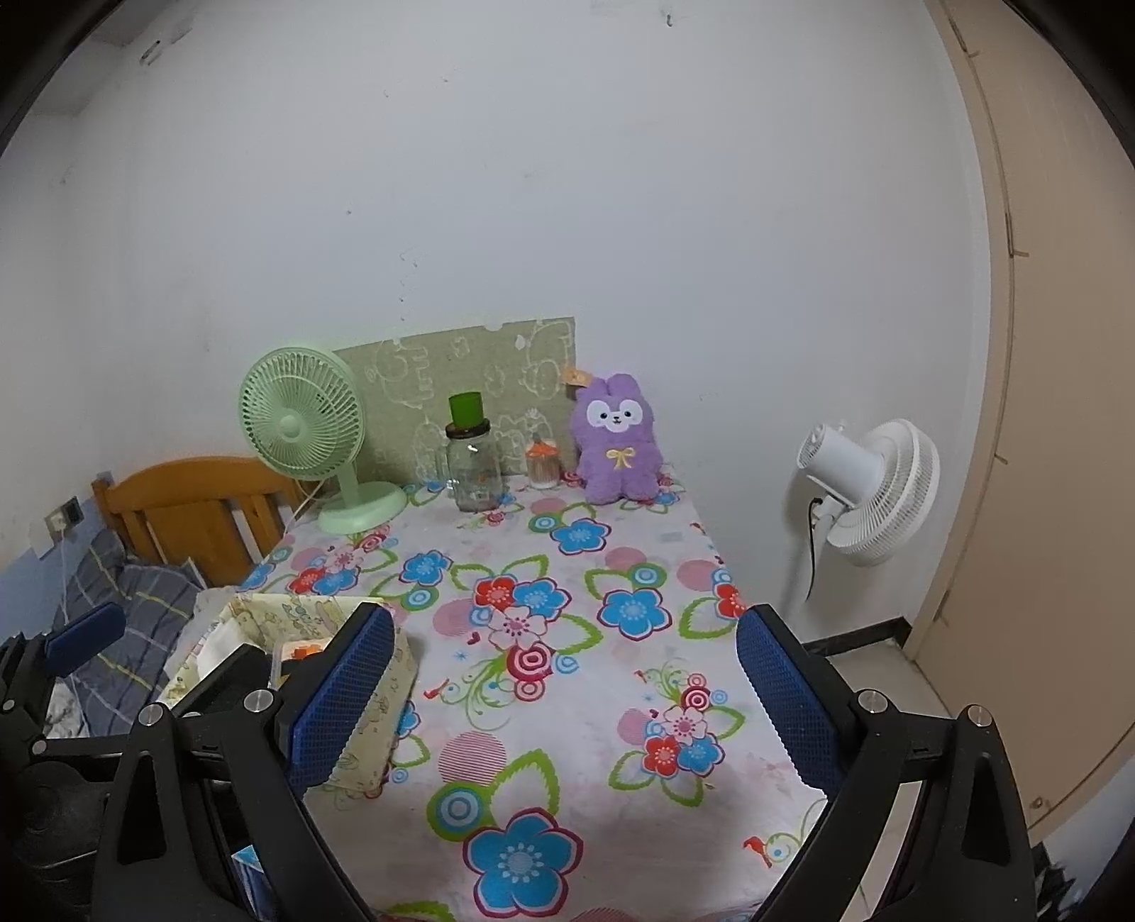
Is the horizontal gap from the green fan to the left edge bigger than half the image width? no
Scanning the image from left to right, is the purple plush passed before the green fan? no
